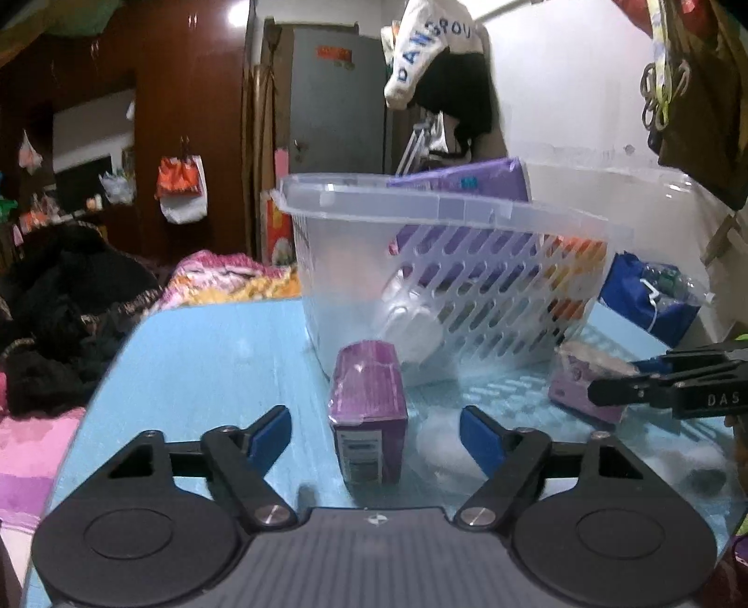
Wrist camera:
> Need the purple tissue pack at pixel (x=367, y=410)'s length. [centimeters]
approx. 6.7 cm
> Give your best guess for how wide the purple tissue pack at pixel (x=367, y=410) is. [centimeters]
approx. 3.0 cm
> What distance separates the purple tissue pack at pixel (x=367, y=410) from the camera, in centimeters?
approx. 13.0 cm
